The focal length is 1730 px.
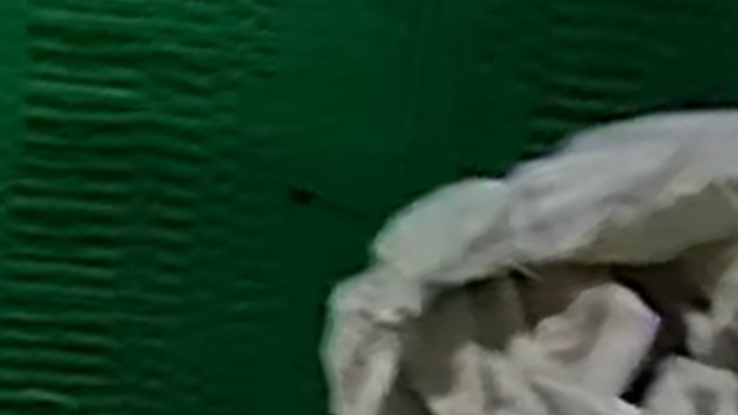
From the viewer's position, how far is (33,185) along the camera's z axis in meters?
1.880

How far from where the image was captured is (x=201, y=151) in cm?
190.3

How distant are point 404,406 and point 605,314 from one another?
21.3 centimetres

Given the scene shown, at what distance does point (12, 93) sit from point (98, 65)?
0.099 meters

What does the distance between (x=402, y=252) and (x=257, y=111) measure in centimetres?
29.3

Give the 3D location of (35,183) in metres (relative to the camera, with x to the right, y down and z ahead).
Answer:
(-0.366, -0.028, 1.882)

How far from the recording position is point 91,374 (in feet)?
6.446

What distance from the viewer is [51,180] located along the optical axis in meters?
1.889

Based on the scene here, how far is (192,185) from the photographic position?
6.212 ft

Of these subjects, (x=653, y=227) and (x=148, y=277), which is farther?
(x=148, y=277)

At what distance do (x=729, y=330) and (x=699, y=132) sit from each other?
187 mm

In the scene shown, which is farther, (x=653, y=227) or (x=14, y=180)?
(x=14, y=180)

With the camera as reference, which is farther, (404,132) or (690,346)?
(404,132)

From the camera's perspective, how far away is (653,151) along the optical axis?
1635mm

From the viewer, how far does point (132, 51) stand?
6.141 feet

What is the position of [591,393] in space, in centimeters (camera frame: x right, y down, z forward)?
(20.2, 17.0, 159.8)

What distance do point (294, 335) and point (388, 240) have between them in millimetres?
246

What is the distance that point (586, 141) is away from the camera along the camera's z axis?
69.08 inches

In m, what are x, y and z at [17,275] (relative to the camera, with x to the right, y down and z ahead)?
(-0.391, 0.075, 1.897)

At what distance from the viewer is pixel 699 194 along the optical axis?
63.56 inches

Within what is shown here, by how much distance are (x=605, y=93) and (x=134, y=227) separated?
533 millimetres
